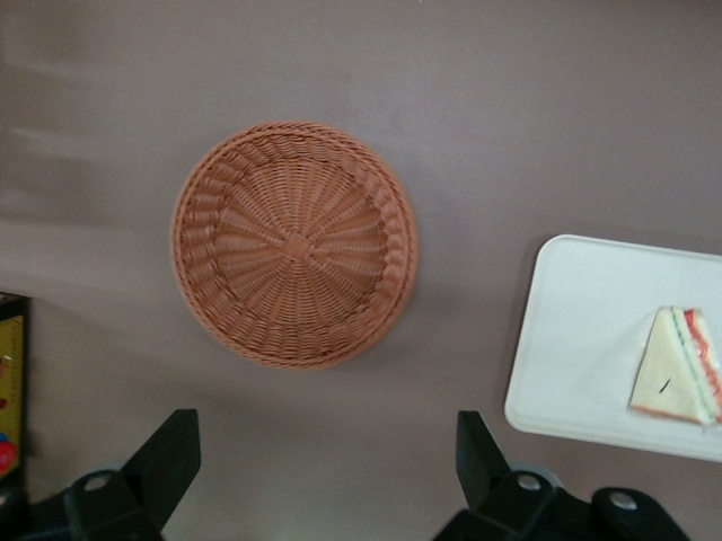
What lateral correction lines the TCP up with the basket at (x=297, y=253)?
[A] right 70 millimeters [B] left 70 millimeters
B
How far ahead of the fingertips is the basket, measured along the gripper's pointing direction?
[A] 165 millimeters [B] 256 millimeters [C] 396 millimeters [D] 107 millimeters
C
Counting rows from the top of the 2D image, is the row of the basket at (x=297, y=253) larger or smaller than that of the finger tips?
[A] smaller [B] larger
A
